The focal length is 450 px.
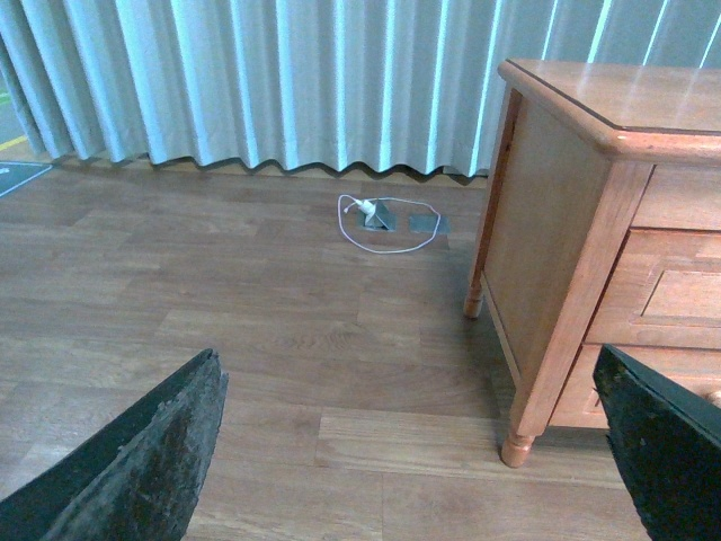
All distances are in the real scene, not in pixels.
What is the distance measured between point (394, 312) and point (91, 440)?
93.5 cm

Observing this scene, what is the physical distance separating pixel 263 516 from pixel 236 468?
0.090 meters

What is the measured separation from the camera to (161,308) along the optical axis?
0.974 m

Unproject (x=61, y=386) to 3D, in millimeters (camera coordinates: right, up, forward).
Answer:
(-530, -193, 790)

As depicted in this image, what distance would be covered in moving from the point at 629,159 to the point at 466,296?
0.603 meters

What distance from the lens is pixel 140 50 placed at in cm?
139.7

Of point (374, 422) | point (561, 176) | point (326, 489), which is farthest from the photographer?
point (374, 422)

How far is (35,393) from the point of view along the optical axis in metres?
0.773

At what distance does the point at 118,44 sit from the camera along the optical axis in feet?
4.599

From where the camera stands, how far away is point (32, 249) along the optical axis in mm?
1142

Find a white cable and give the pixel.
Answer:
(366, 206)

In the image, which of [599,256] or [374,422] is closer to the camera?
[599,256]

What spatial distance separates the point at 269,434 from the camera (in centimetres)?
72.0

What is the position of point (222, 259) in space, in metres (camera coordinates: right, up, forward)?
(-0.349, 0.044, 1.141)

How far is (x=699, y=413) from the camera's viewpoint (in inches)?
2.95

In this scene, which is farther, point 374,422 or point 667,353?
point 374,422

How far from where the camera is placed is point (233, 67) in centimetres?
141.5

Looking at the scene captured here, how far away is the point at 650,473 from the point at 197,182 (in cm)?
161.7
